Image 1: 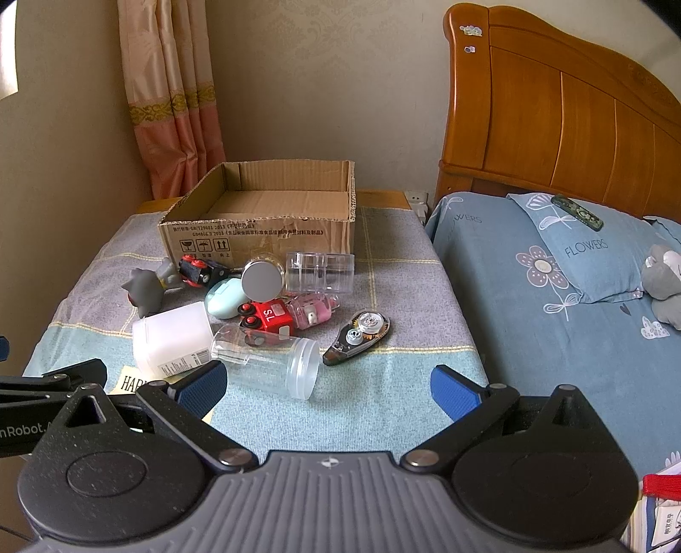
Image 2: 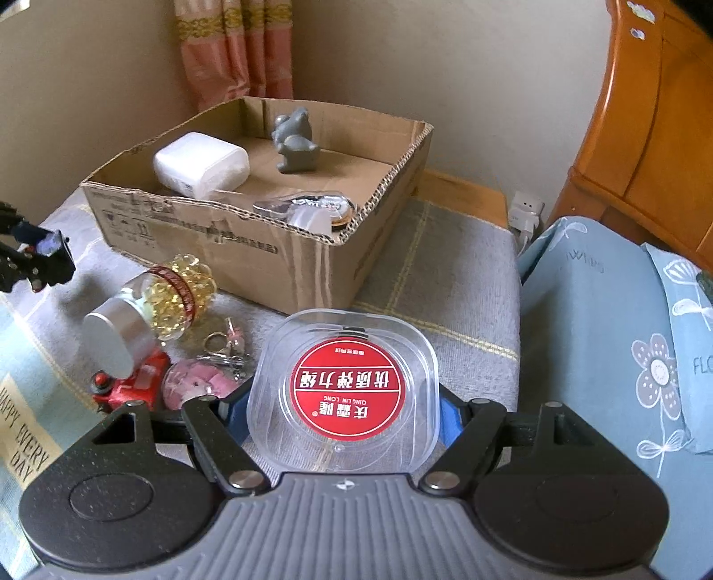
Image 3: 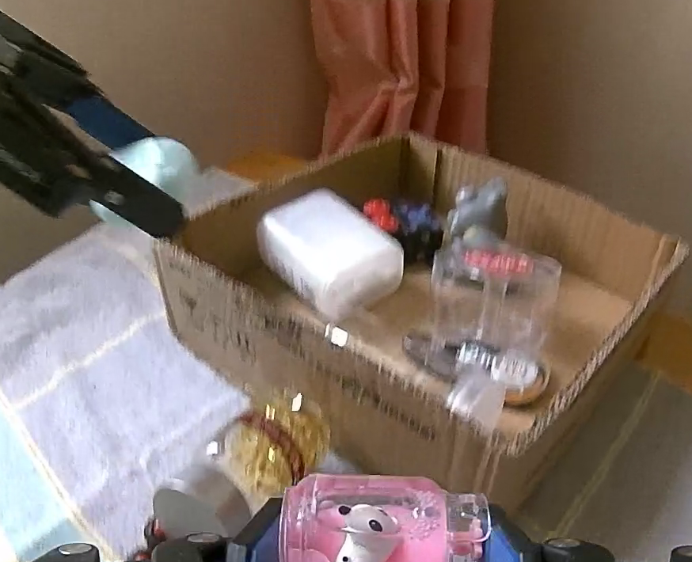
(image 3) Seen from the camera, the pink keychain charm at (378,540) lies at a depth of 11.0cm.
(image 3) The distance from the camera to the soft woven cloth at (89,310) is 41.5cm.
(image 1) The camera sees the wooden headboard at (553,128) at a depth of 68.2cm.
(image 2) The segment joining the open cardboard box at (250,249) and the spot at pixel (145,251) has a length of 12.6cm.
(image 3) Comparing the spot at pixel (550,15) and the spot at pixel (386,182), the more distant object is the spot at pixel (550,15).
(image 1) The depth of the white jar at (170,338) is 27.3cm.
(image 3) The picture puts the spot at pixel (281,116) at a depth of 87.4cm.
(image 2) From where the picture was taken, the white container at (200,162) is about 26.0cm away.
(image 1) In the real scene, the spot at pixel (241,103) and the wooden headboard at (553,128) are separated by 102.0cm, point to point.
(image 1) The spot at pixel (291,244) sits 37.9cm from the camera.
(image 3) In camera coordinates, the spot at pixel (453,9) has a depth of 73.7cm.
